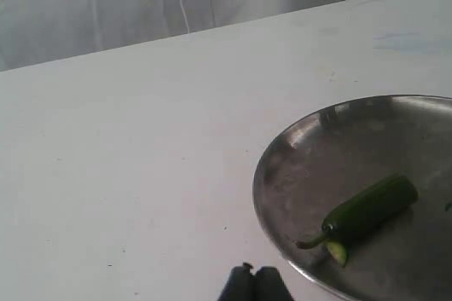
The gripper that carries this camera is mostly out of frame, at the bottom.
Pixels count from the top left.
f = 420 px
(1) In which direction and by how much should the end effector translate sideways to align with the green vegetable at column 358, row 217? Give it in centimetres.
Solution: 7.7 centimetres to the right
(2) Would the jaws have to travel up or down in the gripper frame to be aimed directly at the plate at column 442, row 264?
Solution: down
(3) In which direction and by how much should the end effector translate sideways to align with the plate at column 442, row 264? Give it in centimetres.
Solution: 12.8 centimetres to the right
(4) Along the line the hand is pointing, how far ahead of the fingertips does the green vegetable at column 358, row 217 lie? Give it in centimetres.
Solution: about 17.2 centimetres
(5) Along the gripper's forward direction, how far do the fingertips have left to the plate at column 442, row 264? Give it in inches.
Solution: about 5.7 inches
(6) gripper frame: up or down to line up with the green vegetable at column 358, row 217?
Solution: down
